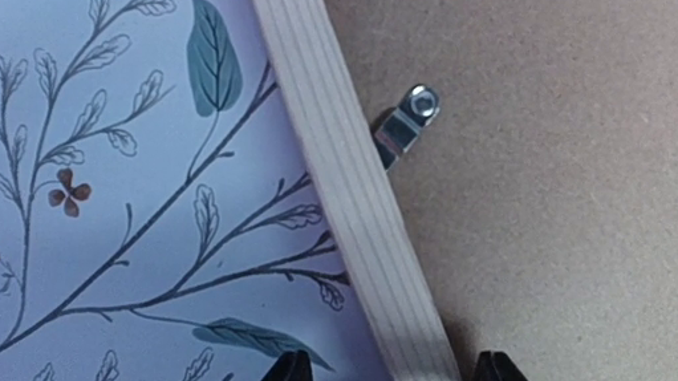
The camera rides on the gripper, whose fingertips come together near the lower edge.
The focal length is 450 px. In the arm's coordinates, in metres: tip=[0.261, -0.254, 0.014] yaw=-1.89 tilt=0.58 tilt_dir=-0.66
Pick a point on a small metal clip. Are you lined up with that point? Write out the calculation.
Small metal clip: pixel (407, 126)
Spot straight below the gripper: (394, 372)
Gap right in the picture ≈ 0.005 m
Gap up in the picture ≈ 0.056 m
Picture right, in the arm's axes = (cos(yaw), sin(yaw)) = (cos(-1.89), sin(-1.89)) = (-0.314, -0.949)
Picture up, in the arm's axes = (-sin(yaw), cos(yaw)) = (0.949, -0.314)
Move = gap right × picture right + gap up × picture up = 0.005 × (-0.314, -0.949) + 0.056 × (0.949, -0.314) = (0.052, -0.022) m
Goal = tip + move = (0.261, -0.254) + (0.052, -0.022) = (0.313, -0.276) m
Length of the move = √(0.052² + (-0.022)²) = 0.056 m
Lined up (within 0.02 m)? 0.056 ≥ 0.02, so no
